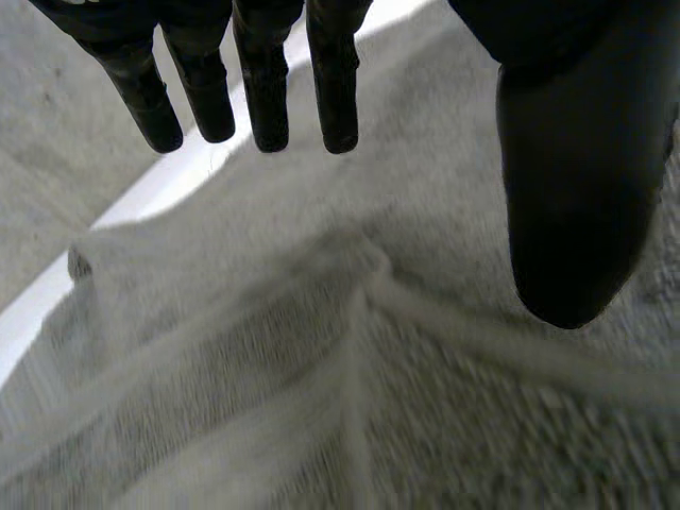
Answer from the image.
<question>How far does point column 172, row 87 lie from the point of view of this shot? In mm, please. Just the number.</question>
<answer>671</answer>
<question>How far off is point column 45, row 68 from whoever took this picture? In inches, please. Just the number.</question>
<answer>21.5</answer>
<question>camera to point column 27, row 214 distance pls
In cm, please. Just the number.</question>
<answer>53.2</answer>
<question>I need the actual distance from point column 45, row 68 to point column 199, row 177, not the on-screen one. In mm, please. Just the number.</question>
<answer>257</answer>
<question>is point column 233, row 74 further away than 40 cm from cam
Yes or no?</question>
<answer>Yes</answer>
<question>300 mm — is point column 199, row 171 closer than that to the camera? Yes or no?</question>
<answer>No</answer>
